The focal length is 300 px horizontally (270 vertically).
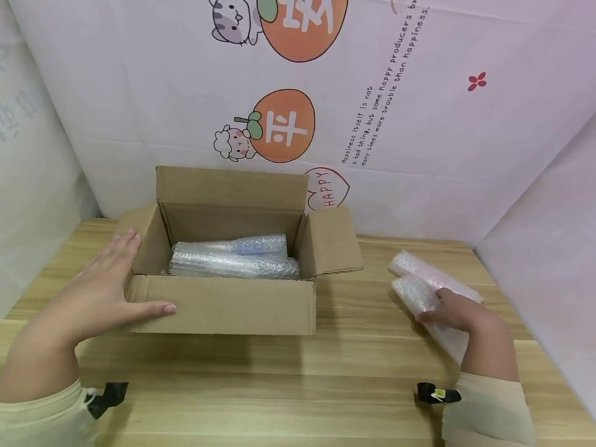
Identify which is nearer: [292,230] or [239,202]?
[239,202]

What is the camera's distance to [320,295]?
2.077 feet

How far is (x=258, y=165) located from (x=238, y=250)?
0.209 meters

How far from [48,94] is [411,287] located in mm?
802

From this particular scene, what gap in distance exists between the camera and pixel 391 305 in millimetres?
635

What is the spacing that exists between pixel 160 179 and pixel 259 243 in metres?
0.215

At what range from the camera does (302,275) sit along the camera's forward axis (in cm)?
53.2

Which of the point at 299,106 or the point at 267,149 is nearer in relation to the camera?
the point at 299,106

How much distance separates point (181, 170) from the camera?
0.480 m

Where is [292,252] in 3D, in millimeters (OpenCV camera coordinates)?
(-12, 68, 616)

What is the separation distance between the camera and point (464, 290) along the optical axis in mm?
653

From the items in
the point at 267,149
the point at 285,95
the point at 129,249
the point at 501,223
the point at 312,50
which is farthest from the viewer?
the point at 501,223

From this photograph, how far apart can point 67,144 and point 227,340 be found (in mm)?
538

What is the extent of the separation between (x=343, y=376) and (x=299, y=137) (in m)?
0.487

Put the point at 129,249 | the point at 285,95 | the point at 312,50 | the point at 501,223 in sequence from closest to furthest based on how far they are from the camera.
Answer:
the point at 129,249
the point at 312,50
the point at 285,95
the point at 501,223

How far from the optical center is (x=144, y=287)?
1.289 ft

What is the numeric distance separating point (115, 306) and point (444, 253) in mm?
805

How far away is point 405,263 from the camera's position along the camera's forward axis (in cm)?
70.0

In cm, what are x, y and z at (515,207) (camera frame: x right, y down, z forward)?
(51.8, -4.3, 74.2)

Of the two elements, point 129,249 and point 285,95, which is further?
point 285,95

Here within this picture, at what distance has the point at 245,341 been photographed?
52.1cm

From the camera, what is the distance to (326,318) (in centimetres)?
58.9

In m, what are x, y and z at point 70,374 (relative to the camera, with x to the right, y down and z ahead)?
(-0.246, 0.181, 0.304)
